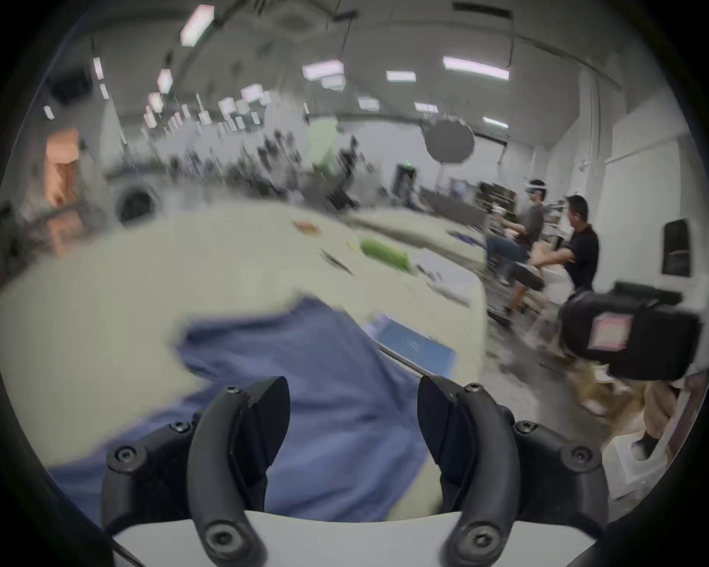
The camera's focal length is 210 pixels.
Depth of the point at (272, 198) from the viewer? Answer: 4.435 metres
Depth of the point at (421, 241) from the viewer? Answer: 1.451 metres
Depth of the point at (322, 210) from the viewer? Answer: 4.074 metres
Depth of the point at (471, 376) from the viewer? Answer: 0.279 metres
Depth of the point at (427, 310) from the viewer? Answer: 0.414 metres
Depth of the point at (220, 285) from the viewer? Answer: 0.365 metres
